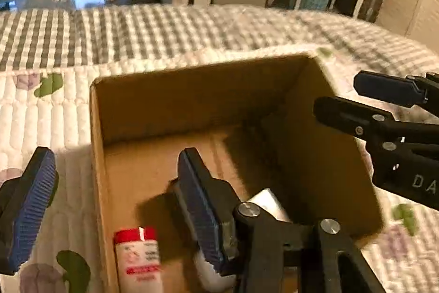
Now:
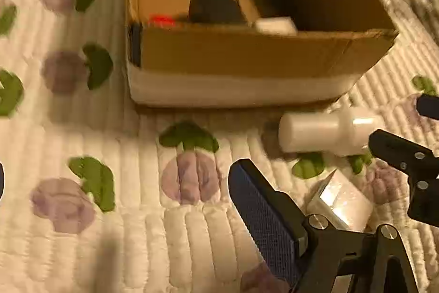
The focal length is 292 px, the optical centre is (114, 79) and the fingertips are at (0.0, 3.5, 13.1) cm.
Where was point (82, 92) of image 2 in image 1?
out of view
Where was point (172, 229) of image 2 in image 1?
out of view
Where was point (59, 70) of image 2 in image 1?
[38, 289]
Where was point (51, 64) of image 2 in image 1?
[29, 283]
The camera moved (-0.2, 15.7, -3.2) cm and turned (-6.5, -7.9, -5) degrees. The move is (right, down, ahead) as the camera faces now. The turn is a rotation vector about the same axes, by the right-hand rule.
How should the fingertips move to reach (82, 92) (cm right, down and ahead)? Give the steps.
Match in image 1: out of view, so can't triangulate
Depth: about 24.7 cm
Right of the camera = (x - centre x) * depth / focal length = (82 - 114) * 24.7 / 292 = -2.7 cm
Down from the camera = (y - centre y) * depth / focal length = (92 - 79) * 24.7 / 292 = 1.1 cm
From the fingertips = (right, down, depth) - fingertips = (-2.7, 1.1, 24.7) - (0.0, 3.5, 13.1) = (-2.7, -2.4, 11.6) cm
Is that point where the fingertips would close? no
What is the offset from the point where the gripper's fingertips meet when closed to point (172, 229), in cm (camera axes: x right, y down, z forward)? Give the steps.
Match in image 1: out of view, so can't triangulate
Depth: about 18.0 cm
Right of the camera: about 4.0 cm
Down from the camera: about 10.4 cm
From the fingertips = (right, down, depth) - fingertips = (4.0, 10.4, 18.0) - (0.0, 3.5, 13.1) = (4.0, 6.9, 4.9) cm
Is that point where the fingertips would close? no
